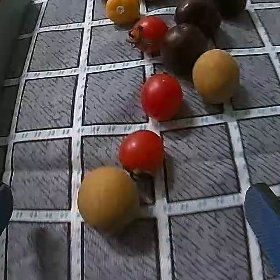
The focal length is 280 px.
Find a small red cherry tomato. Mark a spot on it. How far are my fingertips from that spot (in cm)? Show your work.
Where the fingertips would meet: pixel (127, 176), depth ~ 13.1 cm
Small red cherry tomato: pixel (141, 151), depth ~ 11.7 cm
Ahead = object depth - fingertip depth = 11.7 - 13.1 = -1.4 cm
Right of the fingertips ~ 0.6 cm
Down from the fingertips ~ -1.5 cm
Straight-line distance = sqrt(ahead**2 + right**2 + down**2) = sqrt((-1.4)**2 + 0.6**2 + (-1.5)**2) = 2.1 cm
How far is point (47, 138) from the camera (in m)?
0.14
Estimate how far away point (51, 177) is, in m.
0.13
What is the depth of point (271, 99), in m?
0.14
